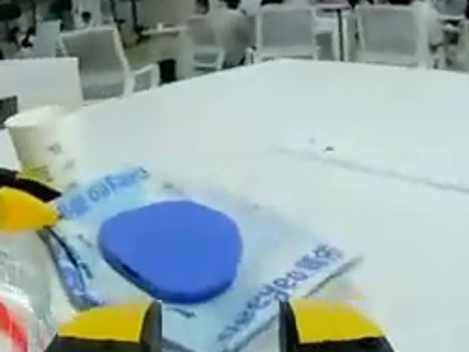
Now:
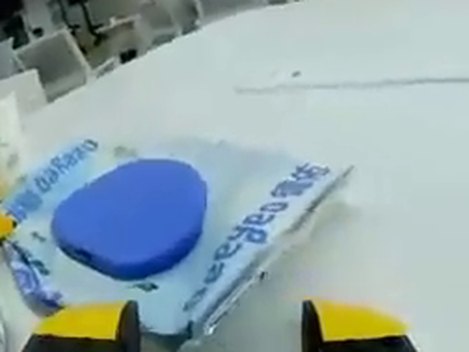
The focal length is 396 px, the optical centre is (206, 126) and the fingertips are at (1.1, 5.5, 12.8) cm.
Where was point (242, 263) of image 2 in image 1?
[269, 315]
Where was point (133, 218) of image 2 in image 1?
[176, 251]
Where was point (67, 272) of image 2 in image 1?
[108, 280]
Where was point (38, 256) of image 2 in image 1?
[84, 259]
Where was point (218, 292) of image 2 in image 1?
[247, 333]
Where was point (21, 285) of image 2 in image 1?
[69, 285]
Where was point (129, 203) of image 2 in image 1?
[174, 237]
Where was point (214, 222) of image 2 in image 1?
[249, 277]
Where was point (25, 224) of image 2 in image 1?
[71, 224]
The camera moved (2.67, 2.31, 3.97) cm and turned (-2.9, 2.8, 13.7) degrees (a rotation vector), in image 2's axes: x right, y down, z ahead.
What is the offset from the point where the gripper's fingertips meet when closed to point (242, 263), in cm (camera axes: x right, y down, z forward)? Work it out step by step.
In image 1: (269, 315)
Lens distortion: too large to triangulate
Estimated depth ≈ 13.6 cm
Right of the camera ≈ 1.3 cm
Down from the camera ≈ 4.9 cm
Offset = (right, down, depth) − fingertips = (1.3, 4.9, 13.6) − (1.1, 5.5, 12.8) = (0.2, -0.6, 0.8) cm
Is that point where the fingertips would close? maybe
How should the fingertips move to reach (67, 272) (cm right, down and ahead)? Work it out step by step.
In image 1: (108, 280)
Lens distortion: too large to triangulate
Estimated depth ≈ 17.2 cm
Right of the camera ≈ -6.6 cm
Down from the camera ≈ 7.0 cm
Offset = (right, down, depth) − fingertips = (-6.6, 7.0, 17.2) − (1.1, 5.5, 12.8) = (-7.7, 1.5, 4.4) cm
Is that point where the fingertips would close? no
